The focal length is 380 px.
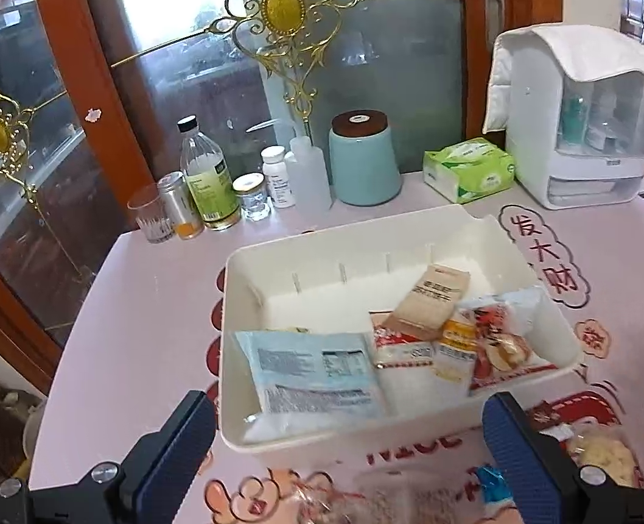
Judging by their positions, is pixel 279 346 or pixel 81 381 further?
pixel 81 381

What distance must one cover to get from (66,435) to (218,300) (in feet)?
0.970

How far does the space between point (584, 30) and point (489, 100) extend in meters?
0.211

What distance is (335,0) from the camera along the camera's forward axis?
0.488 meters

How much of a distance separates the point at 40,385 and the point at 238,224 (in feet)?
3.625

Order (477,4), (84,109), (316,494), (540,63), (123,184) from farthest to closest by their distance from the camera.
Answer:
(123,184) > (84,109) > (477,4) > (540,63) > (316,494)

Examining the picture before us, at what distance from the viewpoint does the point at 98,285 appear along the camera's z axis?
594 mm

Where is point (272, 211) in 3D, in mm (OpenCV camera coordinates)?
(-86, -89, 644)

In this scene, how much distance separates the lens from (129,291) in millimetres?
565

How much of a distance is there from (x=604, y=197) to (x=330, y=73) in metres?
0.518

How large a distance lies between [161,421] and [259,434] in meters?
0.174

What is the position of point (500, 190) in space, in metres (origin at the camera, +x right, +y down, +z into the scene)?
(0.300, -0.127, 0.577)

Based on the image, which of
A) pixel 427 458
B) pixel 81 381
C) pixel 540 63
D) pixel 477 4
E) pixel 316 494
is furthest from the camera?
pixel 477 4

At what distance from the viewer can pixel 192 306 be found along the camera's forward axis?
0.508 metres

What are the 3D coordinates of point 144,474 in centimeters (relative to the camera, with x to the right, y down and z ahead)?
(-4.1, 4.6, 6.7)

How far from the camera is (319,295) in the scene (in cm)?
47.6

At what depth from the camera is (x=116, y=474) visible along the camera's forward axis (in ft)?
0.216

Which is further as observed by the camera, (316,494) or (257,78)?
(257,78)

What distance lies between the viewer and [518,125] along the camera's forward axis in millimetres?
522

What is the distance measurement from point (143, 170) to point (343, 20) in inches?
17.01

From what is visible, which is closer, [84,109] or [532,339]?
[532,339]

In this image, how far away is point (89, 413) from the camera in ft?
1.308

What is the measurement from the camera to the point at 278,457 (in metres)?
0.280
